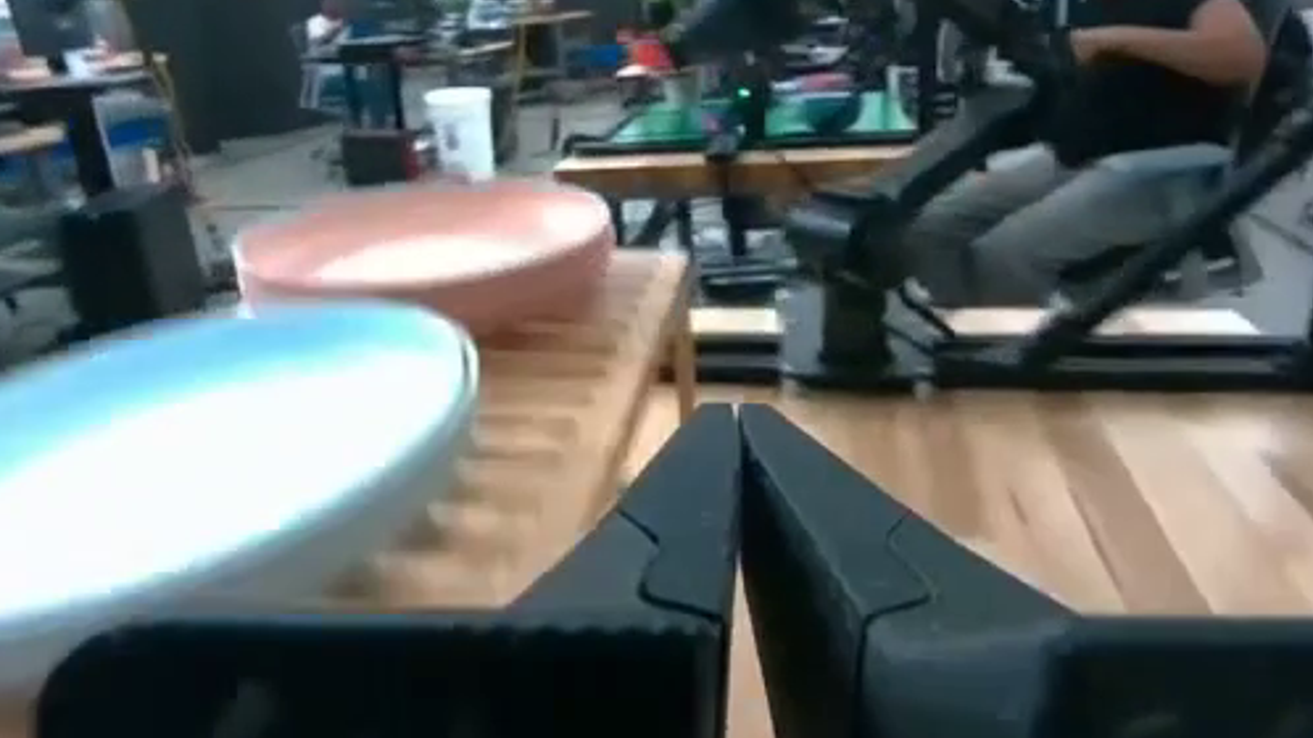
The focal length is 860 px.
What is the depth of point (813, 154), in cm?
167.5
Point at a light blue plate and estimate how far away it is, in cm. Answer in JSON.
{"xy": [199, 459], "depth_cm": 29.8}
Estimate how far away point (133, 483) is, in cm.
28.6
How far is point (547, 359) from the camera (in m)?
0.393
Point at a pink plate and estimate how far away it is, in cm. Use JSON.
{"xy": [475, 235], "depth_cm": 50.3}
